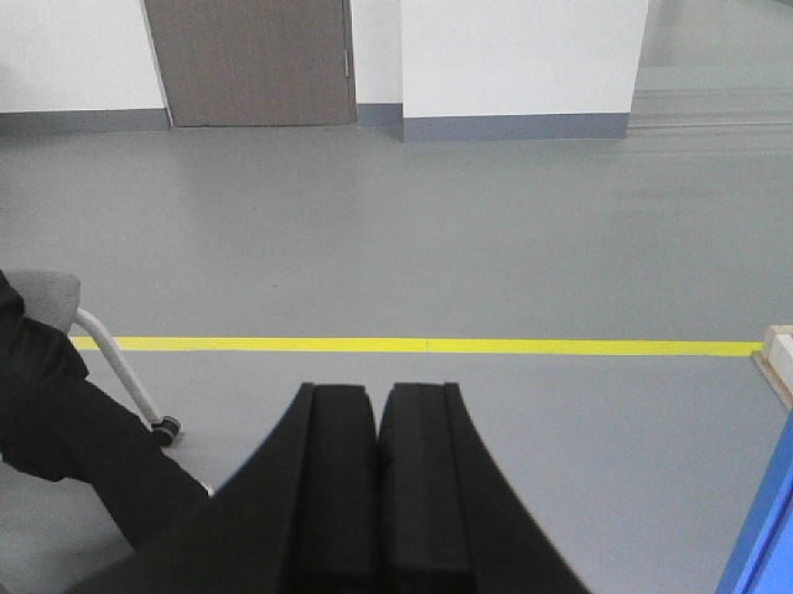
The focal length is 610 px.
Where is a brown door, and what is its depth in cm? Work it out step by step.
Position in the image: (249, 63)
Endpoints: (159, 63), (352, 63)
Size in pixels = 352 − 159 = 193 px
Physical size ≈ 91.5 cm
Distance from the camera = focal length × physical size / size in pixels = 610 × 91.5 / 193 = 289.2 cm
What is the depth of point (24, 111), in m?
3.08
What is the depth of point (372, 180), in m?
2.42
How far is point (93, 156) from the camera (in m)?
2.81
